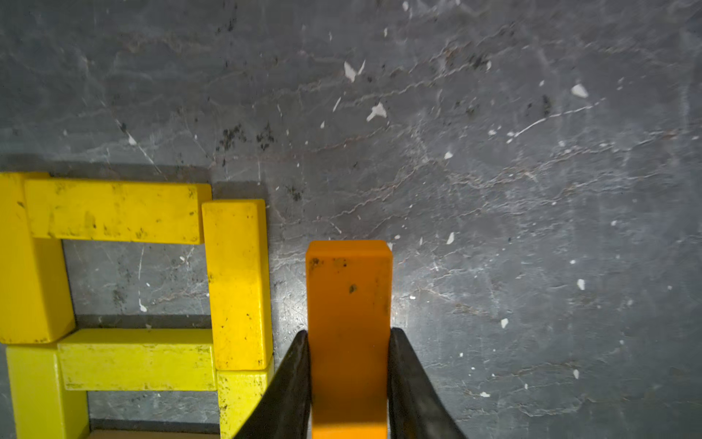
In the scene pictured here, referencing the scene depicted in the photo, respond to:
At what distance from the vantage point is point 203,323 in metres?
0.151

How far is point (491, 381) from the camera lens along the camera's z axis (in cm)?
15.6

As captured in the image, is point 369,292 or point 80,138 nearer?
point 369,292

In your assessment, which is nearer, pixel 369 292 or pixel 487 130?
pixel 369 292

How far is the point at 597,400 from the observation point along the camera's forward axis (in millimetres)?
158

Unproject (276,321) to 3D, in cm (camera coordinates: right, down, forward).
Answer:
(-4.5, 6.4, 15.1)

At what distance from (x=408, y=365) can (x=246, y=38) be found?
15.8 centimetres

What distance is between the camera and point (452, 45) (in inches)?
5.12

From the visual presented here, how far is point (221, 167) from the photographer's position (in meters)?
0.138

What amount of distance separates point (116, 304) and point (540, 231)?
0.846ft

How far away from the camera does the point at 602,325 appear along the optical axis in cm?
15.1

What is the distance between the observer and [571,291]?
0.148 meters

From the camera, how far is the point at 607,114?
5.31 inches

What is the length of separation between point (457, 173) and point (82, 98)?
21.1cm

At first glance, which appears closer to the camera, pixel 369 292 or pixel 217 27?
pixel 369 292

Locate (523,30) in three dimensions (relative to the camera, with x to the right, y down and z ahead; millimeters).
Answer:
(92, -89, 129)

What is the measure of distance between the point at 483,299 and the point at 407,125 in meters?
0.108
